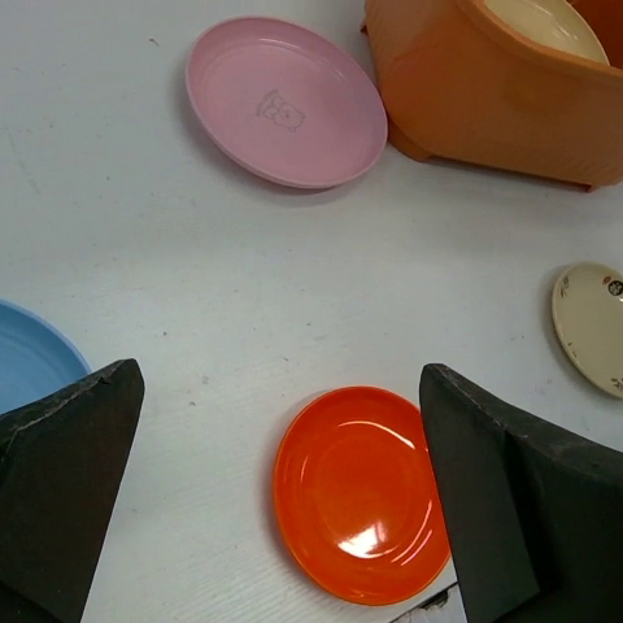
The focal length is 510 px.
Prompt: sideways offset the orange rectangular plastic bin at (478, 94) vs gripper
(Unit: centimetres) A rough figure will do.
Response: right 16

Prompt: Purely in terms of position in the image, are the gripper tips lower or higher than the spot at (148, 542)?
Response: higher

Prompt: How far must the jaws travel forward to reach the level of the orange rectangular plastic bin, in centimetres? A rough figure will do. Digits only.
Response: 34

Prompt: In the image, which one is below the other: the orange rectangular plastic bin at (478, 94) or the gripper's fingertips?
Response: the gripper's fingertips

